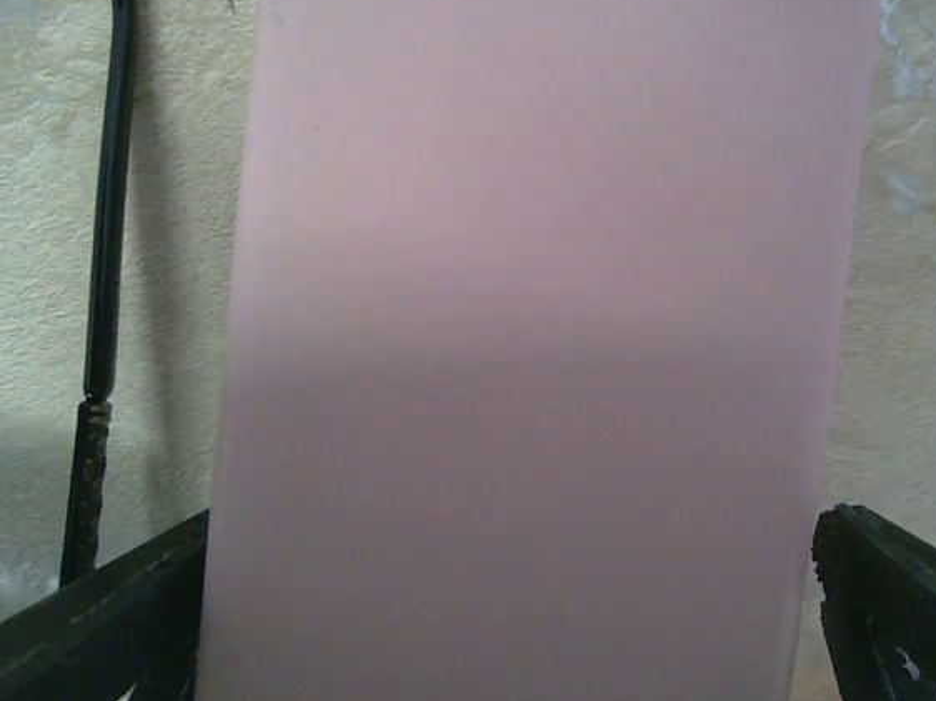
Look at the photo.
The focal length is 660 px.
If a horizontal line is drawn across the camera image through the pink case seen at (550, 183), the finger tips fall below it.
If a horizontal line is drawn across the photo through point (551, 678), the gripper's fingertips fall above it.
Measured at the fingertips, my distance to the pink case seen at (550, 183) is 5 centimeters.
